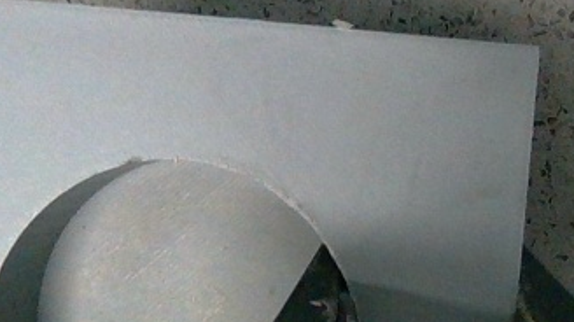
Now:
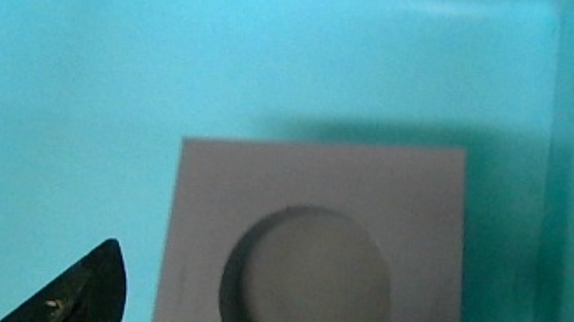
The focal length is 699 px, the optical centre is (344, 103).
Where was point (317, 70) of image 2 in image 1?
out of view
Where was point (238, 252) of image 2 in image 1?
moved
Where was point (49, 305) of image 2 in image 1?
on the gripper
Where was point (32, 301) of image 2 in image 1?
on the gripper
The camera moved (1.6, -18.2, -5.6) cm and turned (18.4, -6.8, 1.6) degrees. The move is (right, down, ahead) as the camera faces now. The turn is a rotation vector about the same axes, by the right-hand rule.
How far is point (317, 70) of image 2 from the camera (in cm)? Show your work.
In image 1: out of view, so can't triangulate
Depth by eye ≈ 30.8 cm
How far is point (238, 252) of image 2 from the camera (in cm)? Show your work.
In image 1: it moved, so can't triangulate
Depth by eye ≈ 20.8 cm
